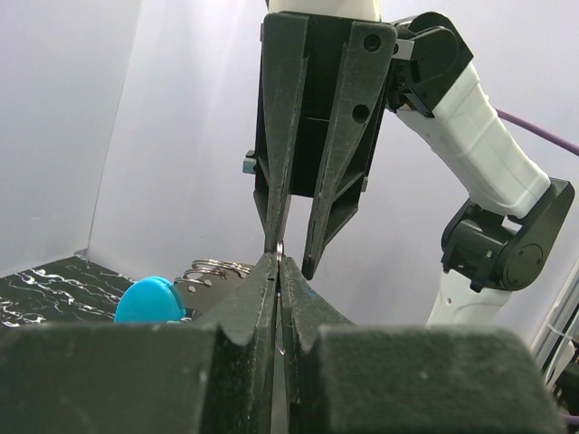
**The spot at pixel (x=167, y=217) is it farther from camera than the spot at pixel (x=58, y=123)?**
yep

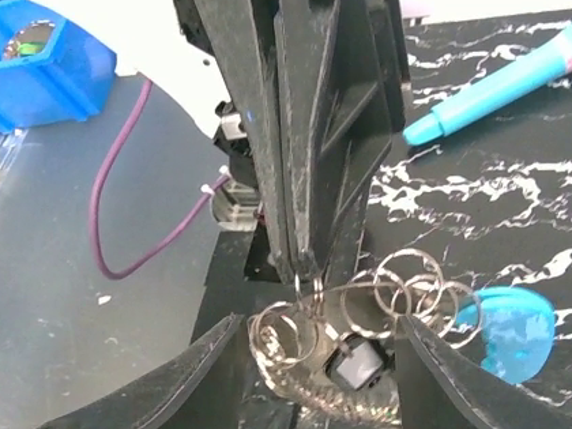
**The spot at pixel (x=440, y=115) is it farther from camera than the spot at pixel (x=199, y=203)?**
nope

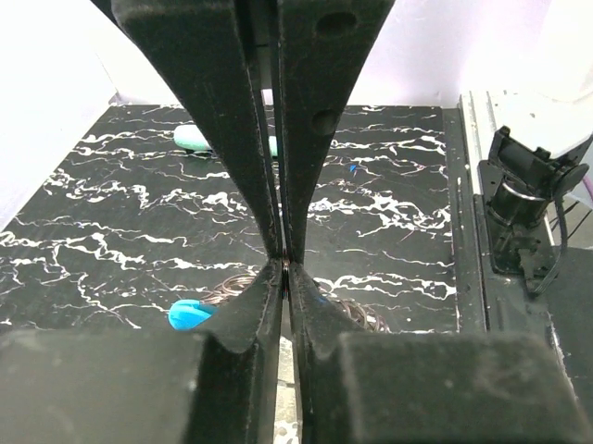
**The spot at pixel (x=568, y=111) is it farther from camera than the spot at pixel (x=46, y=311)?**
nope

